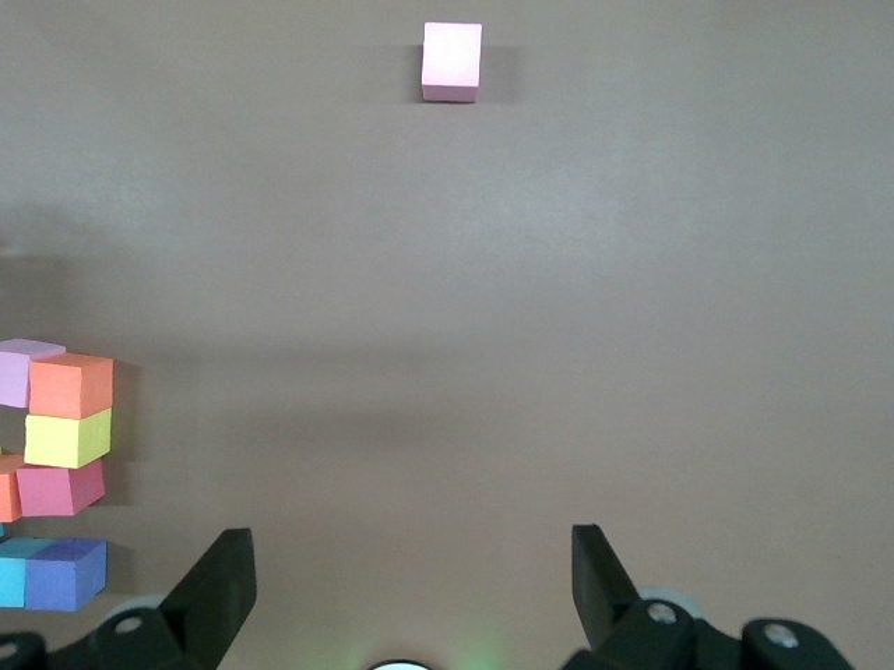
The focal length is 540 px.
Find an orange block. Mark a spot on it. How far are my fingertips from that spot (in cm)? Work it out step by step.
Where the fingertips would meet: pixel (414, 533), depth ≈ 16.4 cm
Orange block: pixel (70, 383), depth ≈ 60.5 cm
Ahead = object depth - fingertip depth = 60.5 - 16.4 = 44.1 cm
Right of the fingertips ≈ -41.8 cm
Down from the fingertips ≈ -0.8 cm
Straight-line distance = √(ahead² + right² + down²) = √(44.1² + (-41.8)² + (-0.8)²) = 60.8 cm
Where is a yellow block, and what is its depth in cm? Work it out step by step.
Position in the image: (60, 443)
Opposite edges: (66, 419), (70, 468)
Size in the image = √((70 - 66)² + (468 - 419)²) = 49 px
Real size ≈ 5.8 cm
Distance = focal length × real size / size in the image = 540 × 5.8 / 49 = 63.9 cm
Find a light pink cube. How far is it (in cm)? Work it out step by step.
Position in the image: (451, 48)
Opposite edges: (424, 61), (479, 63)
Size in the image = √((479 - 424)² + (63 - 61)²) = 55 px
Real size ≈ 5.7 cm
Distance = focal length × real size / size in the image = 540 × 5.7 / 55 = 56.0 cm
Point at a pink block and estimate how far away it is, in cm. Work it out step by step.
Position in the image: (50, 492)
Opposite edges: (59, 468), (63, 515)
Size in the image = √((63 - 59)² + (515 - 468)²) = 47 px
Real size ≈ 5.7 cm
Distance = focal length × real size / size in the image = 540 × 5.7 / 47 = 65.5 cm
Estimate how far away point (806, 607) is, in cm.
69.5
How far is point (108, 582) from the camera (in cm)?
71.2
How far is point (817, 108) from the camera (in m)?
0.608
